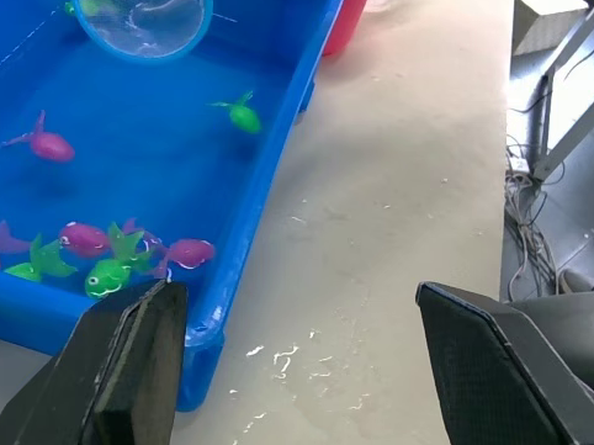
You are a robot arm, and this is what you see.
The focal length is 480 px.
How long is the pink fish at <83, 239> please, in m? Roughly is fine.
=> A ruler laid along the pink fish at <83, 239> would read about 0.02m.
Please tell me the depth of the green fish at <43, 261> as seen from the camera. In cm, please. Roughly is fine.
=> The green fish at <43, 261> sits 23cm from the camera.
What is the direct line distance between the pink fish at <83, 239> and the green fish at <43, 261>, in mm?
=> The green fish at <43, 261> lies at a distance from the pink fish at <83, 239> of about 20mm.
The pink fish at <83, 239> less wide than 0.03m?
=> Yes.
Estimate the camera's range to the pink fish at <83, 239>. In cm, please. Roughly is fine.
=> The distance between the lens and the pink fish at <83, 239> is 23cm.
